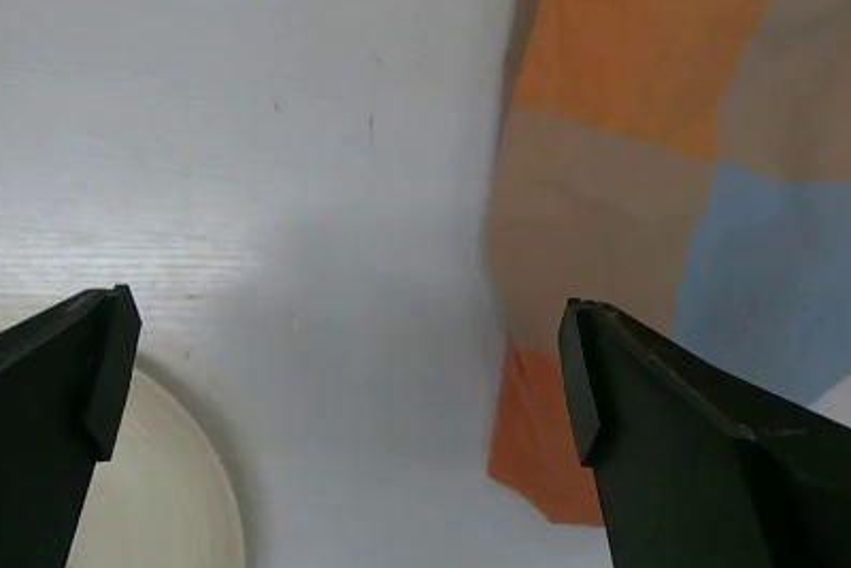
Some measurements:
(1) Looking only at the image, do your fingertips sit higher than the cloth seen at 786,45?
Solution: no
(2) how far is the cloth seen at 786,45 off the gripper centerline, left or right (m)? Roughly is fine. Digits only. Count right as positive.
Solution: +0.20
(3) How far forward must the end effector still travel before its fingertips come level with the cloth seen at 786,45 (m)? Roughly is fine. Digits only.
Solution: 0.24
